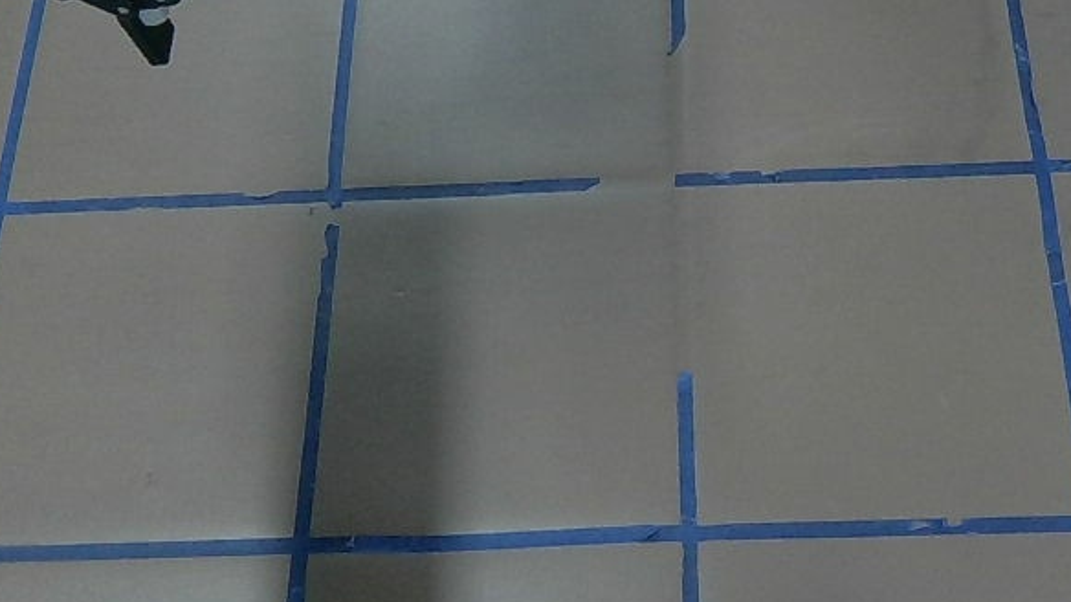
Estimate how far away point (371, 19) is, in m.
0.95
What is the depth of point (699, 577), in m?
0.77
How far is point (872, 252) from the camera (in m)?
0.86
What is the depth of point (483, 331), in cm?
84.3
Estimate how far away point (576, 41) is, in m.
0.94
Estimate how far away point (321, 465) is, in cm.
81.7
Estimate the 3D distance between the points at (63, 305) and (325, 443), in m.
0.21
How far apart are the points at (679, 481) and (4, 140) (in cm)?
55.0
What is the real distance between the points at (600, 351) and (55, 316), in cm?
37.2
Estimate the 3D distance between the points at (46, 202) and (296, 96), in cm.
18.7
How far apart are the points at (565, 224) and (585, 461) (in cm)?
16.3
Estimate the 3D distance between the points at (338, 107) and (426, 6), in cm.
10.1
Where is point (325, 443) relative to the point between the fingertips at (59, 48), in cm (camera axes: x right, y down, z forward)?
5.1, 22.3, 26.1
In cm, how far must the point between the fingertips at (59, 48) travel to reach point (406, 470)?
35.5
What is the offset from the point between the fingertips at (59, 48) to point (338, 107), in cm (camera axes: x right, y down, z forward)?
3.5, 0.0, 35.8
